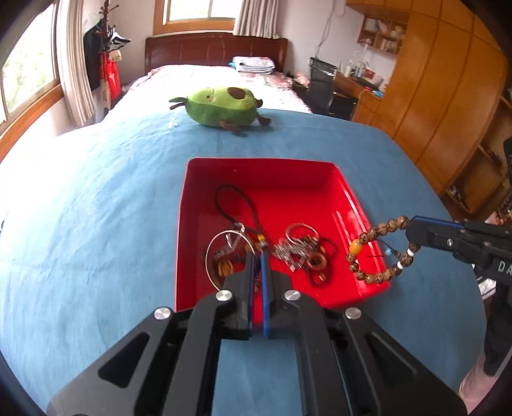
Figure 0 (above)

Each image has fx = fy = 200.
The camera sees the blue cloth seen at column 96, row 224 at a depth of 25 centimeters.
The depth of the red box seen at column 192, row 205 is 28 centimeters.
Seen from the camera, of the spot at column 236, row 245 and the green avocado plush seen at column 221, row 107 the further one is the green avocado plush seen at column 221, row 107.
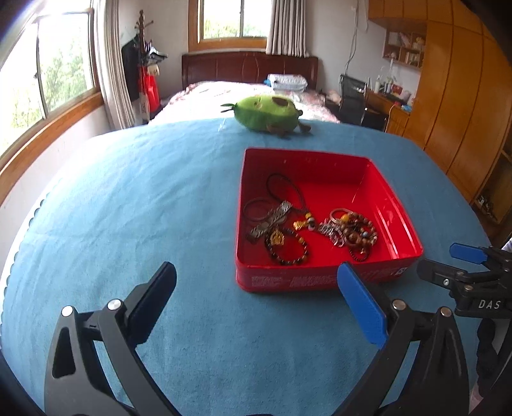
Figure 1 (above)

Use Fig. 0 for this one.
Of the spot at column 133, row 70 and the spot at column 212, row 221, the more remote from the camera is the spot at column 133, row 70.
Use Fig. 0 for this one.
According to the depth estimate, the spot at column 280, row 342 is 20 centimeters from the camera.
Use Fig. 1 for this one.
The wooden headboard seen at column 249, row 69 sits 207 centimeters from the camera.
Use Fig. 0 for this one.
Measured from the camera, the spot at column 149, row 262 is 24 centimeters away.
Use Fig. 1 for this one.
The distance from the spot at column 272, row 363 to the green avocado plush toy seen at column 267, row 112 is 53 centimeters.
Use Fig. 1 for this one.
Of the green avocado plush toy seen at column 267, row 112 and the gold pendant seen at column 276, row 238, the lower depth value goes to the gold pendant.
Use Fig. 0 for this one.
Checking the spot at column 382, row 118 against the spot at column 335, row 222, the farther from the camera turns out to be the spot at column 382, row 118.
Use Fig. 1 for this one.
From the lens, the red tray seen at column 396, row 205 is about 26 centimeters away.
